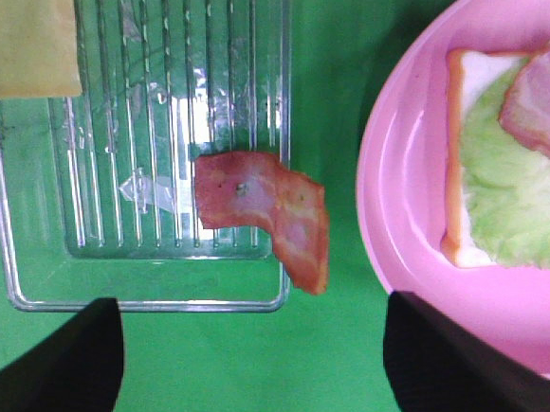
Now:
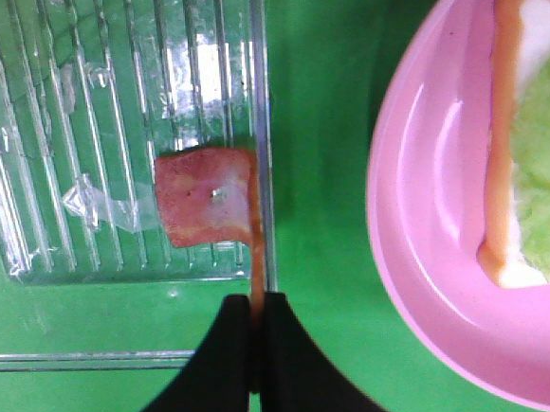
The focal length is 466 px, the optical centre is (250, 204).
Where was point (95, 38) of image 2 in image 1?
[160, 67]
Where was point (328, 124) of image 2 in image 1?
[328, 138]
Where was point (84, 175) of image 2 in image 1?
[140, 169]
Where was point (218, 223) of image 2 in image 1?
[241, 211]
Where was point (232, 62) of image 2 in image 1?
[260, 89]
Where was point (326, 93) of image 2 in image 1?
[327, 115]
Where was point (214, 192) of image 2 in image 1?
[240, 186]
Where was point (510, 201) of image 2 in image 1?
[461, 195]
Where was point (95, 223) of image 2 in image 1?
[143, 207]
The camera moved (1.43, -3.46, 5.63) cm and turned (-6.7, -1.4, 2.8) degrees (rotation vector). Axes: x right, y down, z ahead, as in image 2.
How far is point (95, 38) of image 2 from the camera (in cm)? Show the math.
Match in image 1: (160, 67)
Lens distortion: small
Corrected for the turn = (160, 67) rotated by (6.7, 1.4, -2.8) degrees = (160, 11)
Parallax in x = 160 - 95 = 65 px
Pixels from centre = 160 - 250 = -90 px
Depth = (focal length * move right - pixels from centre * move ahead) / parallax = (466 * 1.43 - (-90) * 5.63) / 65 = (666.38 - (-506.7)) / 65 = 1173.08 / 65 = 18.0 cm
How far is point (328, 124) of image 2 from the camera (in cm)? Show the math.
Match in image 1: (328, 138)
Lens distortion: small
Corrected for the turn = (328, 138) rotated by (6.7, 1.4, -2.8) degrees = (337, 77)
Parallax in y = 77 - 124 = -47 px
Pixels from centre = 77 - 204 = -127 px
Depth = (focal length * move down - pixels from centre * move ahead) / parallax = (466 * (-3.46) - (-127) * 5.63) / (-47) = (-1612.36 - (-715.01)) / (-47) = -897.35 / (-47) = 19.1 cm
